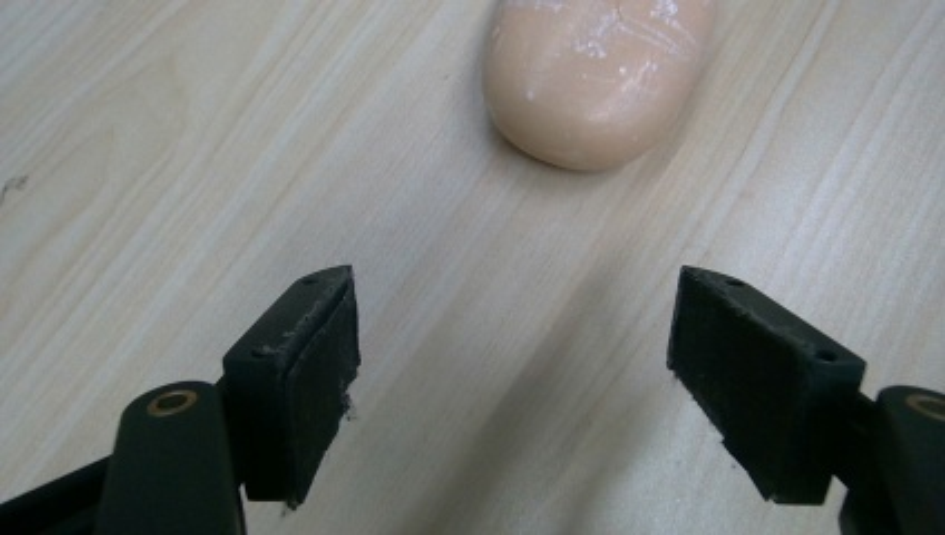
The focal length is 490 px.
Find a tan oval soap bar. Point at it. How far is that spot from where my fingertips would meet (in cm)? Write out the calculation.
Where the fingertips would meet: pixel (513, 299), depth ≈ 11.4 cm
Tan oval soap bar: pixel (591, 65), depth ≈ 12.0 cm
Ahead = object depth - fingertip depth = 12.0 - 11.4 = 0.6 cm
Right of the fingertips ≈ 2.0 cm
Down from the fingertips ≈ -5.8 cm
Distance = √(ahead² + right² + down²) = √(0.6² + 2.0² + (-5.8)²) = 6.2 cm
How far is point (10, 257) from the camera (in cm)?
14.6
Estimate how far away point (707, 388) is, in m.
0.086
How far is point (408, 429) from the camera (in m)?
0.131
